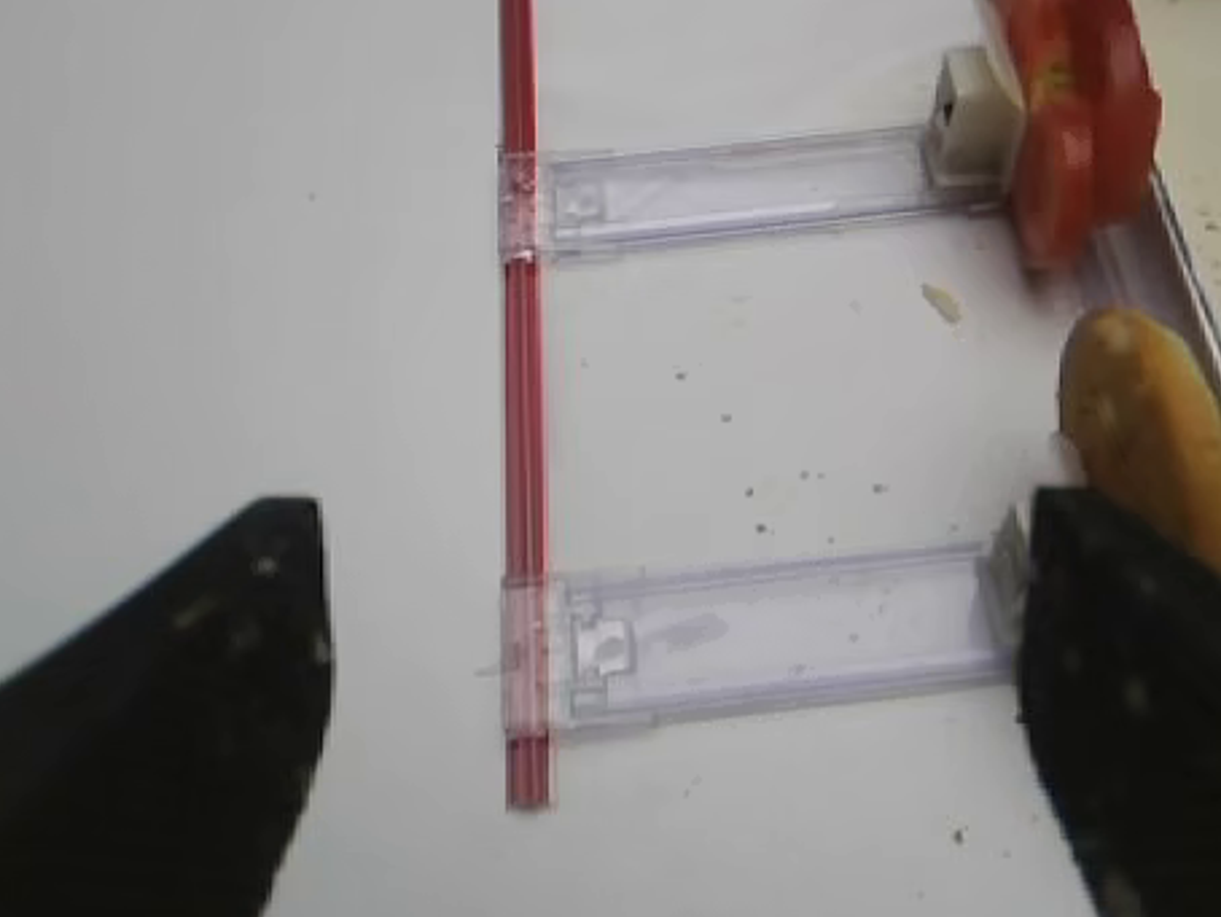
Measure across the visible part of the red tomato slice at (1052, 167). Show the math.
True size ≈ 4.4 cm
Endpoints: (1052, 103), (1052, 267)
Apparent size = 267 − 103 = 164 px
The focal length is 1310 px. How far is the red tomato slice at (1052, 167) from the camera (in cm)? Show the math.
Distance from the camera = focal length × true size ÷ apparent size = 1310 × 4.4 ÷ 164 = 35.1 cm
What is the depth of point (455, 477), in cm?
36.0
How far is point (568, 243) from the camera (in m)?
0.401
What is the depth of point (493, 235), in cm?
40.4
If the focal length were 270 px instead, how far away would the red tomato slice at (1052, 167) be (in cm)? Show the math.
Distance from the camera = focal length × true size ÷ apparent size = 270 × 4.4 ÷ 164 = 7.2 cm
